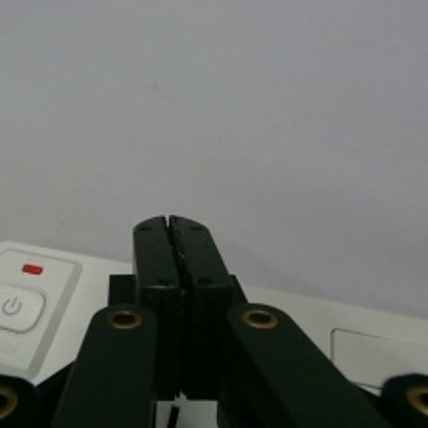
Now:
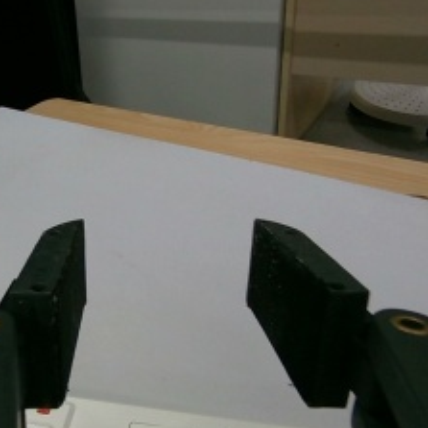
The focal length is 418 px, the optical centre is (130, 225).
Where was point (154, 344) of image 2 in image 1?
[200, 199]
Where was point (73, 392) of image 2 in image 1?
[80, 253]
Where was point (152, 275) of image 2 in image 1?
[199, 112]
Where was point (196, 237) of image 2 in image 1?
[263, 69]
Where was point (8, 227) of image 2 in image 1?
[3, 50]
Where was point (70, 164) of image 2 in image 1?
out of view
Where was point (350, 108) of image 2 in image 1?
out of view
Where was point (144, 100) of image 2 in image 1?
out of view
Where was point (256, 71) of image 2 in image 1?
out of view
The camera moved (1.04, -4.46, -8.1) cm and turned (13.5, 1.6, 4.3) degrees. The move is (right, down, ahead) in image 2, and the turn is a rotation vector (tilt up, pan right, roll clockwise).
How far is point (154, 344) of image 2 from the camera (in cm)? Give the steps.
Same point in image 1: (200, 199)
Lens distortion: small
Corrected for the turn = (200, 199) rotated by (-13.5, -1.6, -4.3) degrees = (190, 293)
Shift in y = 293 - 344 = -51 px
Pixels from centre = 293 - 225 = 68 px
Depth = (focal length * move down - pixels from centre * move ahead) / shift = (418 * (-4.46) - 68 * (-8.1)) / (-51) = (-1864.28 - (-550.8)) / (-51) = -1313.48 / (-51) = 25.8 cm
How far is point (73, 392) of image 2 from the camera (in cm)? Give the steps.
Same point in image 1: (80, 253)
Lens distortion: small
Corrected for the turn = (80, 253) rotated by (-13.5, -1.6, -4.3) degrees = (72, 360)
Shift in y = 360 - 392 = -32 px
Pixels from centre = 360 - 225 = 135 px
Depth = (focal length * move down - pixels from centre * move ahead) / shift = (418 * (-4.46) - 135 * (-8.1)) / (-32) = (-1864.28 - (-1093.5)) / (-32) = -770.78 / (-32) = 24.1 cm
